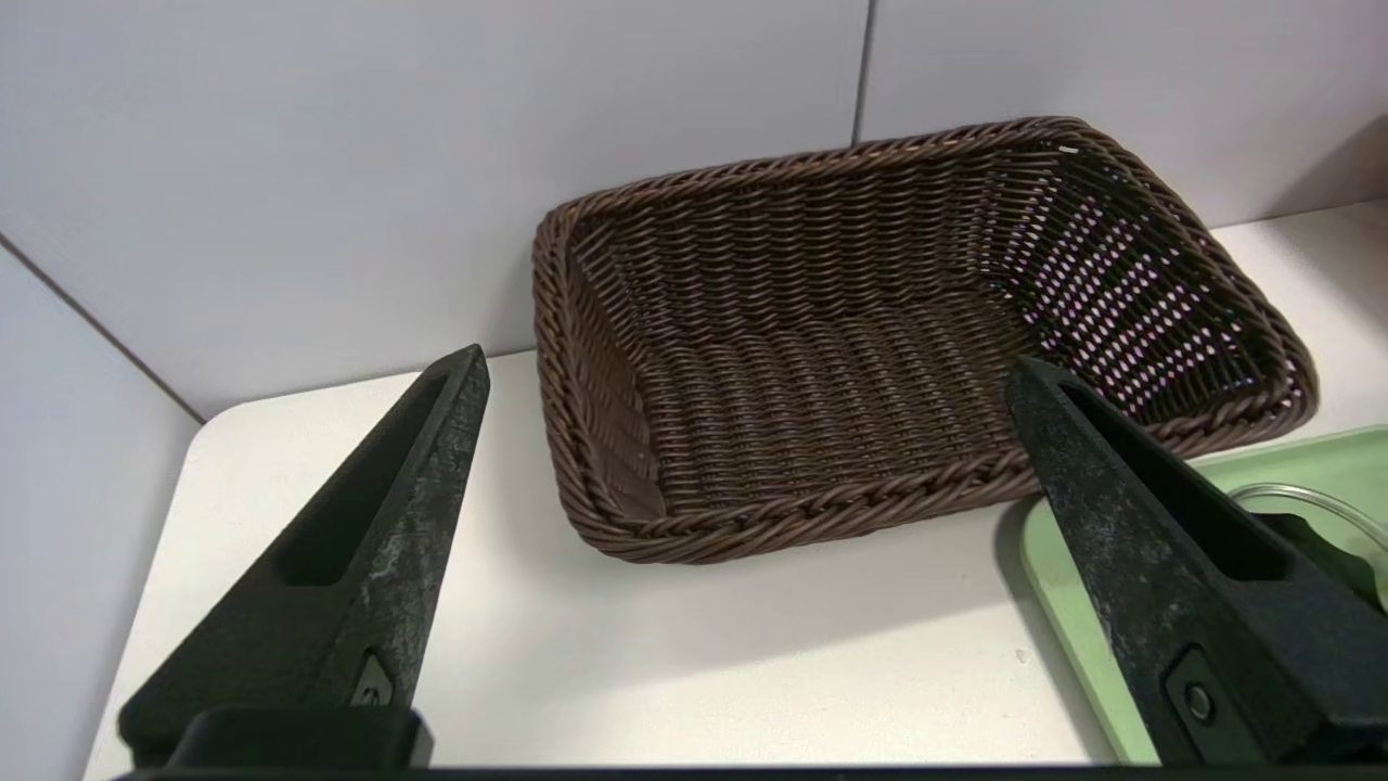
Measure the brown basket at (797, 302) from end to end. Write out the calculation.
True size ≈ 29.7 cm
Opposite edges: (543, 396), (1235, 267)
Size in pixels = √((1235 − 543)² + (396 − 267)²) = 704 px
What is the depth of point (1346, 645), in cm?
6.7
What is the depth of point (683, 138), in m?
0.341
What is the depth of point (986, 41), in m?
0.329
